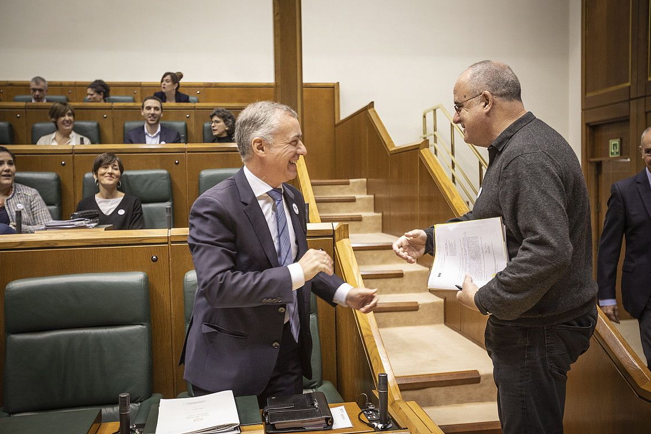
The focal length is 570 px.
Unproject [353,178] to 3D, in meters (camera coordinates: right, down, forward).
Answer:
(0.29, -0.40, 5.91)

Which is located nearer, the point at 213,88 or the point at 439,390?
the point at 439,390

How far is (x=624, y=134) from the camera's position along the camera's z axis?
5041mm

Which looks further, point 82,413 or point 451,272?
point 451,272

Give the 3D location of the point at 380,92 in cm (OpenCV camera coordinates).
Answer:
(68, -156, 705)

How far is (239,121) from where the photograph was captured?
1426mm

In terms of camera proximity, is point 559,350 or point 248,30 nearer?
point 559,350

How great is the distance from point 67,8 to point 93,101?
2.05 meters

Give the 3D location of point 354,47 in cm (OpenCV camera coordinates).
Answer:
(36, -211, 705)

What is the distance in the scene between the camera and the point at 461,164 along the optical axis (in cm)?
701

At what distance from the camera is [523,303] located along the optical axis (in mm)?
1223

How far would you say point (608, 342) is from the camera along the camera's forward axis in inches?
74.5

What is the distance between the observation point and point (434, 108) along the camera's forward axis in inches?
245

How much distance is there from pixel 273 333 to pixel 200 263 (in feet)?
0.85

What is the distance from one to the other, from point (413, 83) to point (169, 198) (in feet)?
14.3

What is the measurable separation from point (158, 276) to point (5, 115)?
3754 millimetres

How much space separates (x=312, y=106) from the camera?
6.86 meters

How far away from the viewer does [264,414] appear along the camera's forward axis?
119 centimetres

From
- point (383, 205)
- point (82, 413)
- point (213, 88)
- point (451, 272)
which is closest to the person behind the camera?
point (82, 413)

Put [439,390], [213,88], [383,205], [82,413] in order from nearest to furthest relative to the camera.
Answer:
[82,413] → [439,390] → [383,205] → [213,88]

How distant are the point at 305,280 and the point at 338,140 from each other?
5.48 m

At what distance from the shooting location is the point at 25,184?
342 cm

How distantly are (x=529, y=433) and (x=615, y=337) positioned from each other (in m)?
0.75
